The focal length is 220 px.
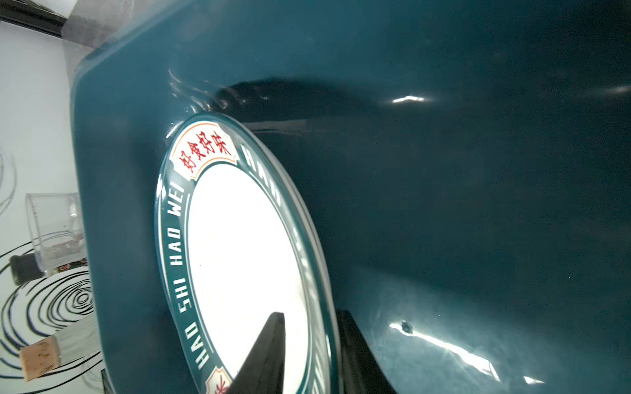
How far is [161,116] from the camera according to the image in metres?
0.186

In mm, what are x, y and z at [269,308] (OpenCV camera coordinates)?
(-25, 69, 143)

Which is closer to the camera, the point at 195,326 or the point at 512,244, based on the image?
the point at 512,244

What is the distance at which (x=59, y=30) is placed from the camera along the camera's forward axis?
17.66 inches

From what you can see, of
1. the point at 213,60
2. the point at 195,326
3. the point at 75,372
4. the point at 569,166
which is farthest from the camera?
the point at 75,372

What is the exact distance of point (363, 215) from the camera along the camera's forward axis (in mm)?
117

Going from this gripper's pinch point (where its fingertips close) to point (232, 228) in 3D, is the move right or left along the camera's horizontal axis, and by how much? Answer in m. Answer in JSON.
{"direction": "left", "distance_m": 0.053}

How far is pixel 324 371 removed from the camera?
0.081 m

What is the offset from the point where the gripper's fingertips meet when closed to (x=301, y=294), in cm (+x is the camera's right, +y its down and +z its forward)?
(-0.3, 0.1, 2.9)

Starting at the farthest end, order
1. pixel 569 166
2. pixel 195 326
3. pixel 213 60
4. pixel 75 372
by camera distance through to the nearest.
pixel 75 372 > pixel 195 326 > pixel 213 60 > pixel 569 166

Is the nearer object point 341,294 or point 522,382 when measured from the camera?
point 522,382

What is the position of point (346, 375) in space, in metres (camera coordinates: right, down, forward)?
(0.011, 0.050, 0.066)

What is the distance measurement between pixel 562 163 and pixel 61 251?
1.508 ft

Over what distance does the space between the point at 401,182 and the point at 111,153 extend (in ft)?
0.737

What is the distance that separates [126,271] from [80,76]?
0.154 m

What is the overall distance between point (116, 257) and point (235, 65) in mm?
198

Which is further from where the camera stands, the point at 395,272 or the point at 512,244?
the point at 395,272

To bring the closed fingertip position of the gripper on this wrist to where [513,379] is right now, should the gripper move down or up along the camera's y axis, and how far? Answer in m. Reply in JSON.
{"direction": "down", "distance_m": 0.019}

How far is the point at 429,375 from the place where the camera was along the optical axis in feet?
0.353

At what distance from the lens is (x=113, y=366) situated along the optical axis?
7.65 inches

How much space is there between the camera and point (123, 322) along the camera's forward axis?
206mm

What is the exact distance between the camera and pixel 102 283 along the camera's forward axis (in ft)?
0.638

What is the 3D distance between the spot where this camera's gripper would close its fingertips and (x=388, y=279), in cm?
4.8

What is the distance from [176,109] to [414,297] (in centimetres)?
20.7

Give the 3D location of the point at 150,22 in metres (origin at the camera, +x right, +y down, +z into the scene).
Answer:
(-0.065, -0.067, 0.091)

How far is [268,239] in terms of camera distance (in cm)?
13.5

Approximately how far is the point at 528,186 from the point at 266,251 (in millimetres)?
126
